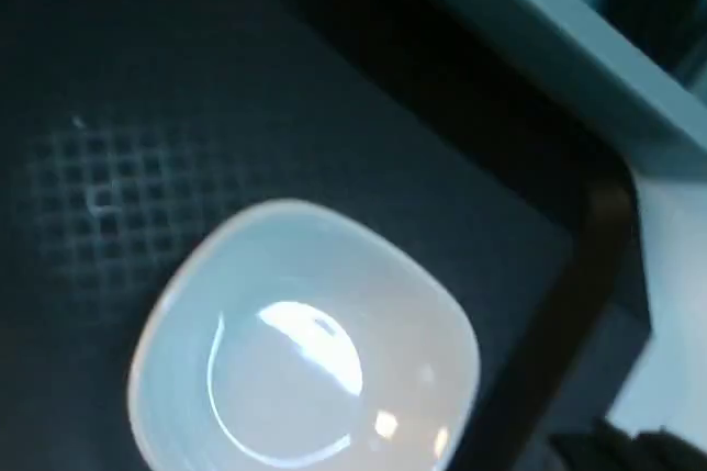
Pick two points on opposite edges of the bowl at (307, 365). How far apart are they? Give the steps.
Real size ≈ 13.1 cm
Edges: (159, 299), (443, 469)
Apparent size = sqrt((443 - 159)^2 + (469 - 299)^2) = 331 px
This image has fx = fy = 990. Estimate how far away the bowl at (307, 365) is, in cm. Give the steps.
Depth = focal length * real size / apparent size = 990 * 13.1 / 331 = 39.2 cm
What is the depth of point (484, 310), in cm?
43.3
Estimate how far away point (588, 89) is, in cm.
40.0
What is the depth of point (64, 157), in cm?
39.4
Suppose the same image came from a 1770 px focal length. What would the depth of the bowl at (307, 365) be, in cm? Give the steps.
Depth = focal length * real size / apparent size = 1770 * 13.1 / 331 = 70.1 cm
